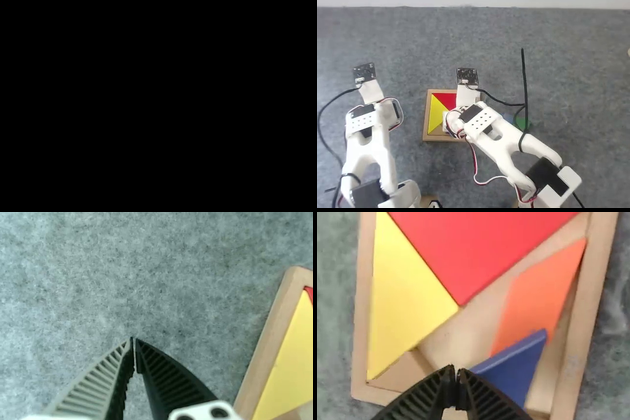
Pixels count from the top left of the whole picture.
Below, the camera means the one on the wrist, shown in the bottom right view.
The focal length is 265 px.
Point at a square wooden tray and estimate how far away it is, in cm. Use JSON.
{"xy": [587, 309], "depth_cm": 11.8}
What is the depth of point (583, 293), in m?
0.117
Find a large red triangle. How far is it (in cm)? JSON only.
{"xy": [476, 242], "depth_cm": 12.4}
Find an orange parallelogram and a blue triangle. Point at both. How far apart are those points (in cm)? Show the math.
Orange parallelogram: at (541, 294), depth: about 12.1 cm
Blue triangle: at (514, 364), depth: about 12.0 cm
Gap in the image plane: about 3.4 cm
Depth gap = 12.1 - 12.0 = 0.1 cm
Total distance = sqrt(gap in the image plane^2 + depth gap^2) = sqrt(3.4^2 + 0.1^2) = 3.4 cm
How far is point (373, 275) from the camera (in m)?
0.142
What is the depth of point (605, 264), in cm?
11.4
